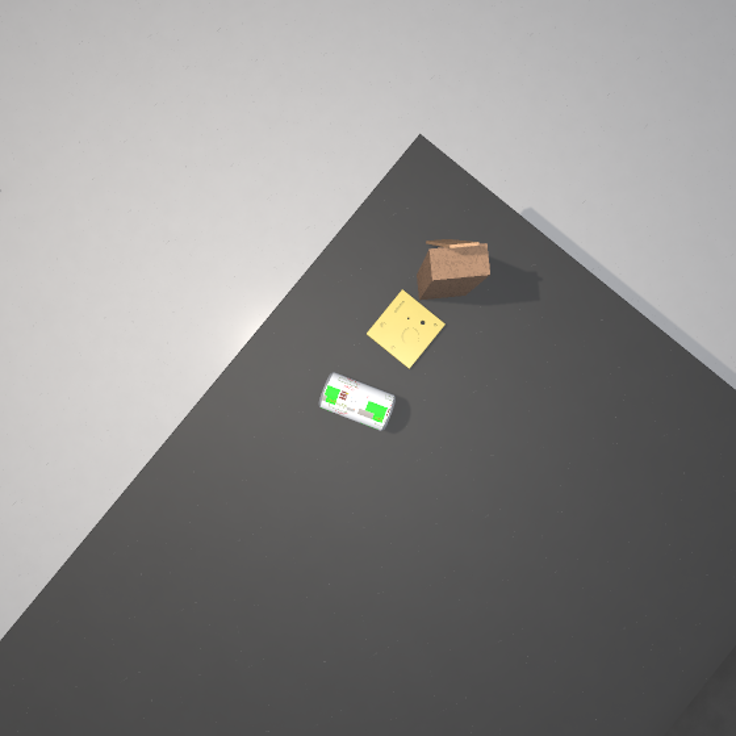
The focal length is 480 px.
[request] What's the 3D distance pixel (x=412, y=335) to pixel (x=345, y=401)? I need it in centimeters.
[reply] 17.6 cm
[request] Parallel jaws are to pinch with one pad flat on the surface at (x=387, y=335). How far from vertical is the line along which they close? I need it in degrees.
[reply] 1 deg
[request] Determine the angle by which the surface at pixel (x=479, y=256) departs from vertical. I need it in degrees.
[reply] 90 deg
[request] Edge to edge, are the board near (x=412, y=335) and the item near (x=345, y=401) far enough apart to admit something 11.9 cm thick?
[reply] no
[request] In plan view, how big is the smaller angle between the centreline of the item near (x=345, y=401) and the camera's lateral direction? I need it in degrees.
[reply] 21 deg
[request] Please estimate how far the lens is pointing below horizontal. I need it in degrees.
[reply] 89 deg
